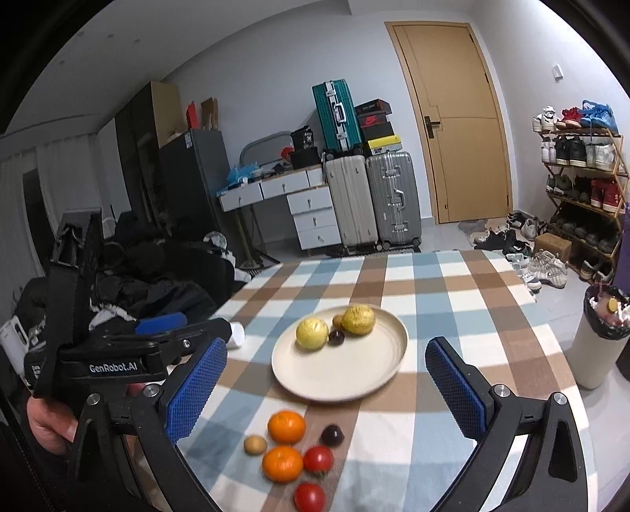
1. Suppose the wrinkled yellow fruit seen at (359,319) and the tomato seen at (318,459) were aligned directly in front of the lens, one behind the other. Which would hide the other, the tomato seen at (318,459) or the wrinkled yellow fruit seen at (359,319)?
the tomato
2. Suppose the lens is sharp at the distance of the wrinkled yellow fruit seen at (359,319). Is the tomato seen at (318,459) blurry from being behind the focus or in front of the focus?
in front of the focus
